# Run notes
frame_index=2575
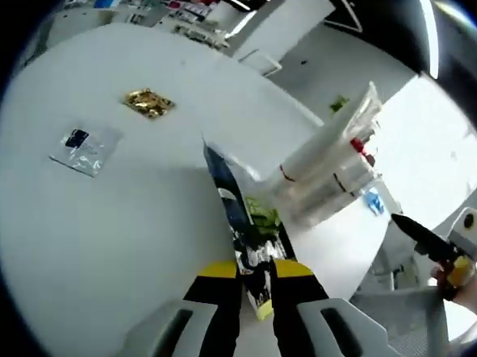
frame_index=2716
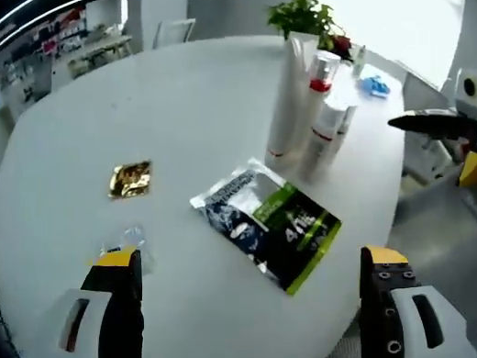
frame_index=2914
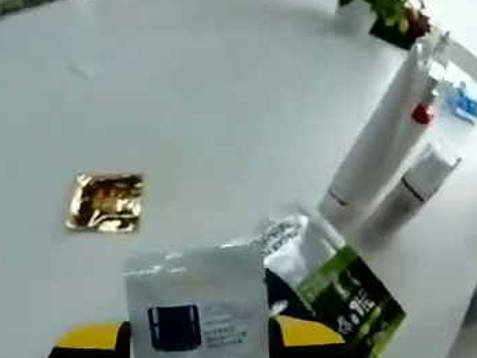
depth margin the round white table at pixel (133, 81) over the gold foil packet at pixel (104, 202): 13.5 cm
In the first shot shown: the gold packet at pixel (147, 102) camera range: 19.3 cm
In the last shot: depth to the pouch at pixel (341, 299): 21.5 cm
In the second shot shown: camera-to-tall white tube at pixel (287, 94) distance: 18.6 cm
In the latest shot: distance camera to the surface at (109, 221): 22.3 cm
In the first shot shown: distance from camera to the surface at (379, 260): 91.9 cm
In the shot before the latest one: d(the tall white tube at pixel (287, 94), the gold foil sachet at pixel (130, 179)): 23.4 cm
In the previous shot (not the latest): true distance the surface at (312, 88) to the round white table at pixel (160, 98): 35.0 cm
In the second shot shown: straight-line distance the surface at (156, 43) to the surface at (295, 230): 114.8 cm
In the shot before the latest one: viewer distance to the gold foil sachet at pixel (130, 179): 24.9 cm
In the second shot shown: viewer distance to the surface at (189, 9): 219.4 cm
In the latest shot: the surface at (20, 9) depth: 237.6 cm
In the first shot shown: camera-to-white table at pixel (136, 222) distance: 10.8 cm
